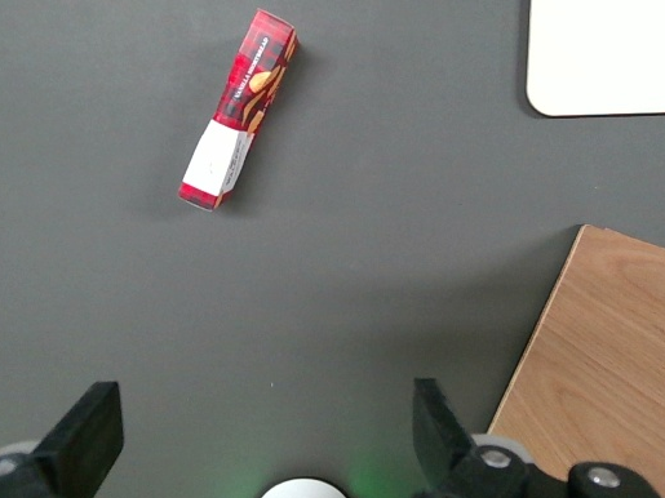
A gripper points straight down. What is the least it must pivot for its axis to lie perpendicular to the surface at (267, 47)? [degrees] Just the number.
8
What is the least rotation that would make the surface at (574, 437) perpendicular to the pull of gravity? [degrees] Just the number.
88
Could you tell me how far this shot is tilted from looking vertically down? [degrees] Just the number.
13
